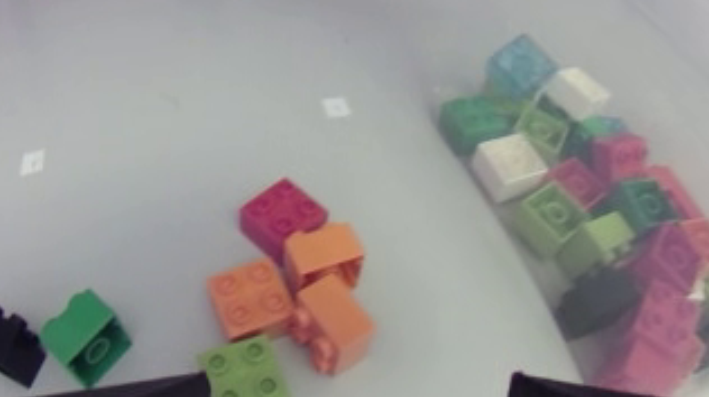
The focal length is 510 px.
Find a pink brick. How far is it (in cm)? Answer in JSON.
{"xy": [618, 153], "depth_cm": 17.8}
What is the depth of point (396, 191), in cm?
29.0
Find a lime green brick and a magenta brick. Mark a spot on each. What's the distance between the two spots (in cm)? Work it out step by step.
Lime green brick: pixel (238, 366), depth ~ 19.9 cm
Magenta brick: pixel (283, 211), depth ~ 24.5 cm
Gap in the image plane ~ 6.7 cm
Depth gap = 24.5 - 19.9 = 4.6 cm
Distance = sqrt(gap in the image plane**2 + depth gap**2) = sqrt(6.7**2 + 4.6**2) = 8.1 cm
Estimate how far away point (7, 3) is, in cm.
36.6
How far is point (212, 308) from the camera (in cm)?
23.2
